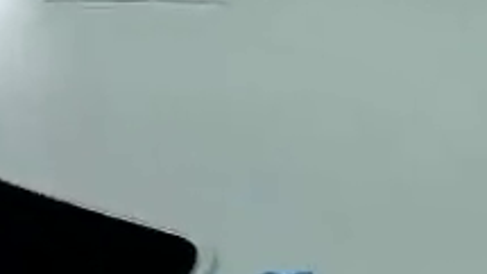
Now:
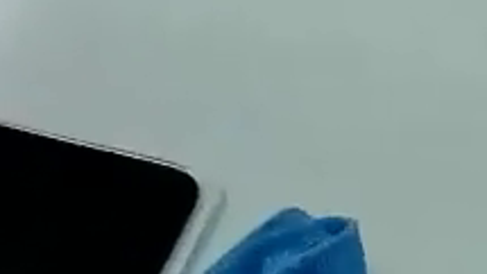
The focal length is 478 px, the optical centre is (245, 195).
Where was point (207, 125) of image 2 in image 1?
[206, 199]
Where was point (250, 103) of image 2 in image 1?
[244, 178]
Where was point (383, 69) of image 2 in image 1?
[363, 145]
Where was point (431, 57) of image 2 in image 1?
[409, 131]
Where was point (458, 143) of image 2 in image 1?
[423, 211]
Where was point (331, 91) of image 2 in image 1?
[315, 167]
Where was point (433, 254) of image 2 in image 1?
out of view
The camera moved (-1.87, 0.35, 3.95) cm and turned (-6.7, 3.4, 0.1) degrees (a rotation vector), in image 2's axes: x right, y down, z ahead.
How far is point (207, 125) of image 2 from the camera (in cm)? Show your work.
In image 1: (206, 199)
Lens distortion: small
With the camera's turn undone = (206, 199) rotated by (6.7, -3.4, -0.1) degrees = (177, 143)
Disparity in x = 177 - 207 = -30 px
Pixels from centre = 177 - 245 = -68 px
Depth = (focal length * move right - pixels from centre * move ahead) / disparity = (478 * (-1.87) - (-68) * 3.95) / (-30) = (-893.86 - (-268.6)) / (-30) = -625.26 / (-30) = 20.8 cm
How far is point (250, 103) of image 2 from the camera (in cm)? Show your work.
In image 1: (244, 178)
Lens distortion: small
With the camera's turn undone = (244, 178) rotated by (6.7, -3.4, -0.1) degrees = (215, 121)
Disparity in x = 215 - 250 = -35 px
Pixels from centre = 215 - 245 = -30 px
Depth = (focal length * move right - pixels from centre * move ahead) / disparity = (478 * (-1.87) - (-30) * 3.95) / (-35) = (-893.86 - (-118.5)) / (-35) = -775.36 / (-35) = 22.2 cm
